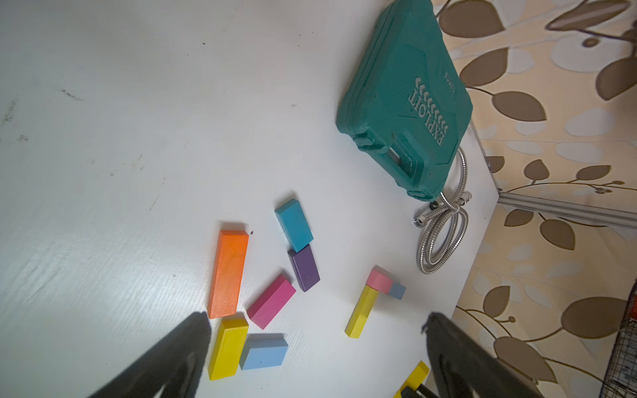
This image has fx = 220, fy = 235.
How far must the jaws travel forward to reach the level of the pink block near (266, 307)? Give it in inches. 5.1 in
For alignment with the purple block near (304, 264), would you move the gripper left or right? Left
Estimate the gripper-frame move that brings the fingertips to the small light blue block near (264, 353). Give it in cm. 7.0 cm to the left, 21.0 cm down and 11.1 cm forward
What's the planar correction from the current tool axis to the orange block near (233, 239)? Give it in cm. 9.0 cm to the left and 5.6 cm down
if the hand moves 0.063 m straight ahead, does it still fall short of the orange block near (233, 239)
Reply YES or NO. YES
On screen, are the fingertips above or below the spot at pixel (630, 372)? Above
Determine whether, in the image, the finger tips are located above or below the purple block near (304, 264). Below
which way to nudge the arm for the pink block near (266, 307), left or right Left
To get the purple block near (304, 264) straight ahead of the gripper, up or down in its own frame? Down
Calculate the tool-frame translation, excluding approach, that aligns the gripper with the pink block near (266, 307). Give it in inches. 2.6 in to the left and 6.0 in down
